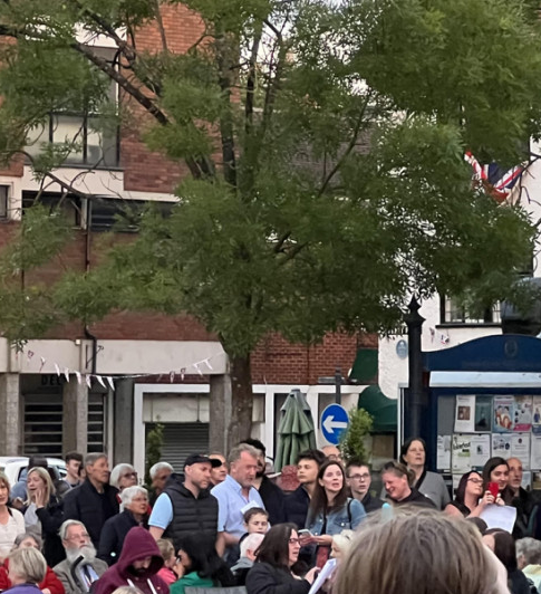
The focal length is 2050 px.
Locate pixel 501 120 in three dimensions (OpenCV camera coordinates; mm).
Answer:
(2557, -1958, 22759)

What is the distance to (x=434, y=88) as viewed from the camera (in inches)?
893

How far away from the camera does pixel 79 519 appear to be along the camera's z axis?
1836cm

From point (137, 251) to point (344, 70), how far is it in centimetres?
339

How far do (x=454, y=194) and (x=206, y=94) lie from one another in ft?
10.2

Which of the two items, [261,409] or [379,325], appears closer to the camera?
[379,325]

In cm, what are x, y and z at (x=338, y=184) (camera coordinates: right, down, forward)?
(78, -128, 2356)

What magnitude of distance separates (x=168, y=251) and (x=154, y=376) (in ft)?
68.7

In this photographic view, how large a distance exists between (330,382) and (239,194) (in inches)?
934

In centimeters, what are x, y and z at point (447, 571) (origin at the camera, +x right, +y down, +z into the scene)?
(25, 38, 286)

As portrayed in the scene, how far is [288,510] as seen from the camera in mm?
17203

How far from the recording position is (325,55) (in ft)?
74.8

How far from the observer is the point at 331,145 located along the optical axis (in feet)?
76.5

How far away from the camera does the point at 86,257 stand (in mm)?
42155

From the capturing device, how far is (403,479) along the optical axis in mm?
16753

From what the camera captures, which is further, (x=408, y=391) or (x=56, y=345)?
(x=56, y=345)

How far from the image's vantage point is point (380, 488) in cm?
2094

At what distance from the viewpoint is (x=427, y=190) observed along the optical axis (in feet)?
76.0

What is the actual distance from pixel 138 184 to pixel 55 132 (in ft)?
11.8

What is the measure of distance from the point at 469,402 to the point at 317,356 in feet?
74.3

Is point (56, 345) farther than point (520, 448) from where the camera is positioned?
Yes
